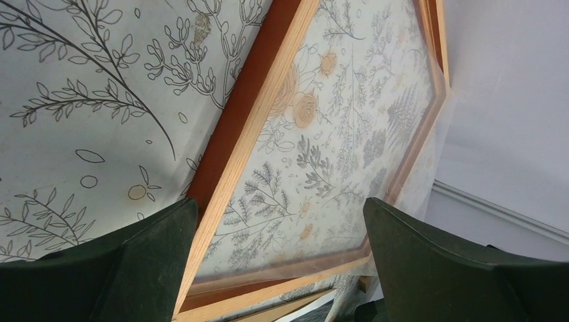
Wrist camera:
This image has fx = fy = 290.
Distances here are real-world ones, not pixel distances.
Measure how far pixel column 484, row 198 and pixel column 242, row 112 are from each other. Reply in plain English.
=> Between pixel column 484, row 198 and pixel column 242, row 112, the distance is 37.6 inches.
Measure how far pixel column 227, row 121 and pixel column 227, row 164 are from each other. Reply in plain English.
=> Between pixel column 227, row 121 and pixel column 227, row 164, the distance is 0.9 inches.
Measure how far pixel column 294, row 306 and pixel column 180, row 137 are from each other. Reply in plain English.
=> Between pixel column 294, row 306 and pixel column 180, row 137, the distance is 11.4 inches.
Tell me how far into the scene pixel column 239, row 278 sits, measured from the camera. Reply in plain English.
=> From the lens, pixel column 239, row 278 is about 9.1 inches away.
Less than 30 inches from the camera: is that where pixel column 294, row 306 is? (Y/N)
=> Y.
